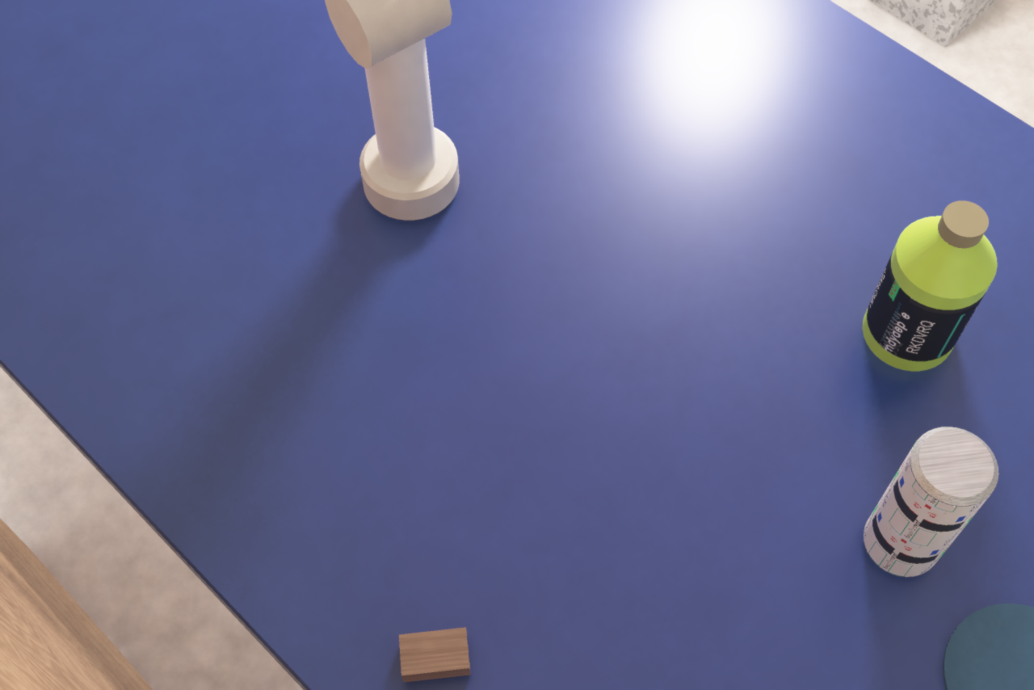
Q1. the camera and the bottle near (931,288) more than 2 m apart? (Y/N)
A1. N

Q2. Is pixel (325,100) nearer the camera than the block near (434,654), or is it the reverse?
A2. The block near (434,654)

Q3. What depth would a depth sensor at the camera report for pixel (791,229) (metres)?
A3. 1.015 m

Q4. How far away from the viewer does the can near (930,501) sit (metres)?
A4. 0.763 m

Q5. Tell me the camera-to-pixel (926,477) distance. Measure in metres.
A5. 0.760 m

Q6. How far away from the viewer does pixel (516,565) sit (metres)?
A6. 0.875 m

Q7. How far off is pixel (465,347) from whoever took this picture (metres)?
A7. 0.963 m

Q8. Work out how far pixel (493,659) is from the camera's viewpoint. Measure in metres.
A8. 0.842 m

